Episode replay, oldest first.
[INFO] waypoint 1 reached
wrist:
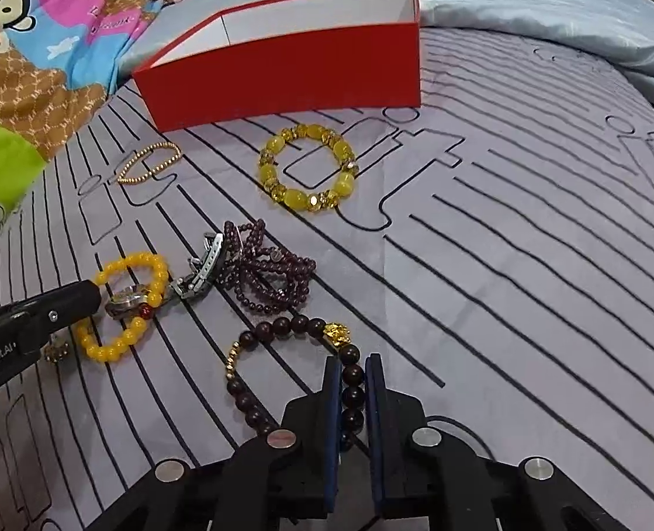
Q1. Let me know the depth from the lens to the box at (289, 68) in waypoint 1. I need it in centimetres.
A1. Estimated at 22 cm.

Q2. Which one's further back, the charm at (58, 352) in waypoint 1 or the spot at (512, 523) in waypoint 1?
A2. That's the charm at (58, 352) in waypoint 1.

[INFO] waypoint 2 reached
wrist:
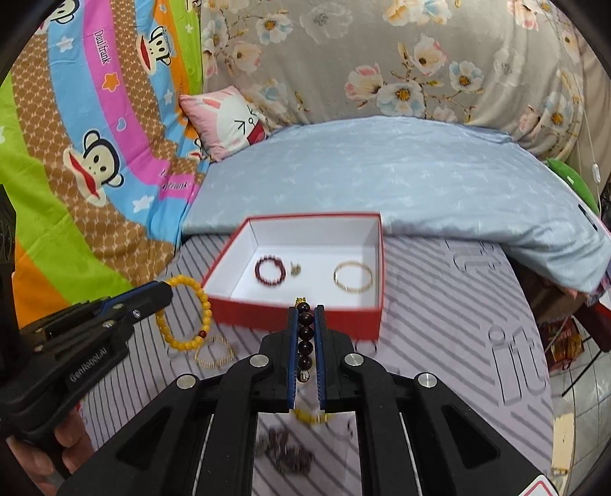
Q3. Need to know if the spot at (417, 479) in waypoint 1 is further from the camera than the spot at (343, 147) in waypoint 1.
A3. No.

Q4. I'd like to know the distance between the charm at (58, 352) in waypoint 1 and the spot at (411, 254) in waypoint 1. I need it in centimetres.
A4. About 20 cm, straight-line.

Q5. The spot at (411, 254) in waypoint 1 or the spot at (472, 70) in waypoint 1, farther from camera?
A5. The spot at (472, 70) in waypoint 1 is the farther one.

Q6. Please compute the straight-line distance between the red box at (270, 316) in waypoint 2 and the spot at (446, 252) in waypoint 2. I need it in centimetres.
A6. Just about 29 cm.

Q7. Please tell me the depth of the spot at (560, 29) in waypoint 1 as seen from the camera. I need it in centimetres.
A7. It's roughly 29 cm from the lens.

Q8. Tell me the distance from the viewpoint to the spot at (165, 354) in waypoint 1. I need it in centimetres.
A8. Estimated at 16 cm.

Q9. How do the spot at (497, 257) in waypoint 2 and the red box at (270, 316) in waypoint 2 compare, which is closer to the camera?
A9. The red box at (270, 316) in waypoint 2, I think.

